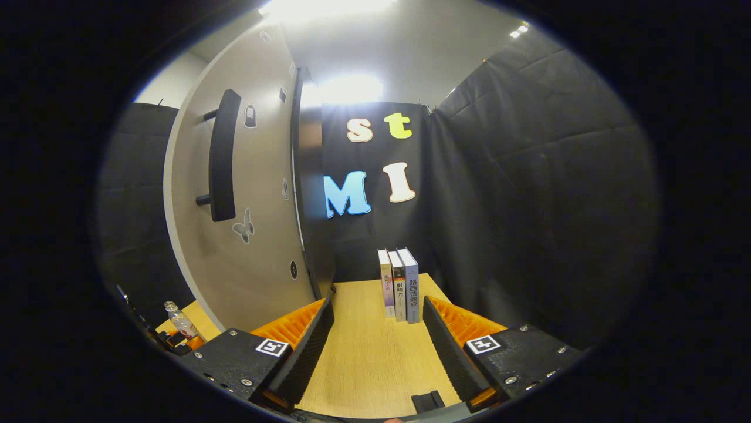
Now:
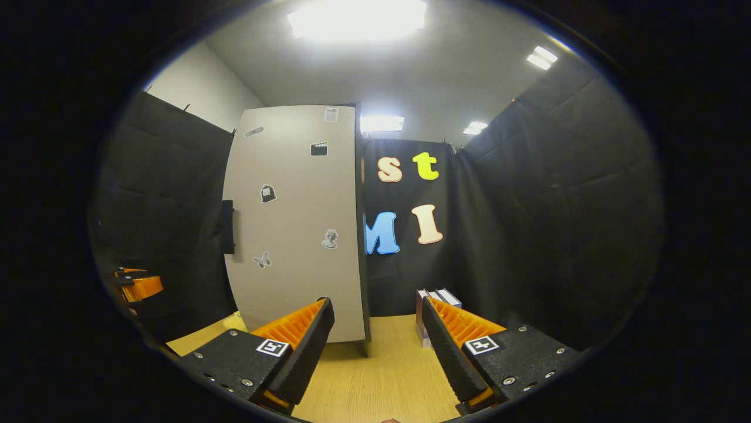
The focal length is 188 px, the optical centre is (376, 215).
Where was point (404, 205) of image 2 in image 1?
[375, 164]
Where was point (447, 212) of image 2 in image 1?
[420, 170]
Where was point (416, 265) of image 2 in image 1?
[388, 225]
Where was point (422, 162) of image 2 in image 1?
[394, 122]
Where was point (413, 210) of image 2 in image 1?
[384, 169]
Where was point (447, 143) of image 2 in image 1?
[423, 104]
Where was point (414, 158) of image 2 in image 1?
[385, 119]
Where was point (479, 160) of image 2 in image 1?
[452, 118]
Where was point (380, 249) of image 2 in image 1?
[351, 209]
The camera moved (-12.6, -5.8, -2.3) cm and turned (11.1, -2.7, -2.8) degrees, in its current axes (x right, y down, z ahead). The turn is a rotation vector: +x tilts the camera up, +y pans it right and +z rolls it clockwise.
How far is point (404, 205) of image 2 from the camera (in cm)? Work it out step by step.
Same point in image 1: (375, 164)
Lens distortion: too large to triangulate
Estimated depth: about 118.8 cm
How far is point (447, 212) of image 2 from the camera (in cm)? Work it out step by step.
Same point in image 1: (420, 170)
Lens distortion: too large to triangulate
Estimated depth: about 117.5 cm
